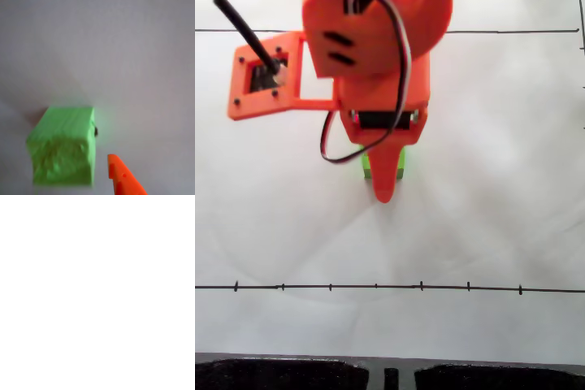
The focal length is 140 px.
- Tell me the distance from the viewpoint to the surface at 191,28.
[A] 53 millimetres
[B] 164 millimetres
[C] 93 millimetres
[D] 289 millimetres
- C
- At what distance from the camera does the surface at 57,40 appear?
[A] 54 millimetres
[B] 104 millimetres
- B
- The surface at 57,40 from the surface at 191,28, distance?
[A] 186 millimetres
[B] 93 millimetres
- B
- Would you say the surface at 174,48 lies more than 50 millimetres from where the camera is?
[A] No
[B] Yes
- B
- What's the depth to the surface at 184,28?
[A] 23 millimetres
[B] 12 millimetres
[C] 47 millimetres
[D] 94 millimetres
- D
- what is distance between the surface at 184,28 and the surface at 174,48
Roughly is fine.
- 13 millimetres
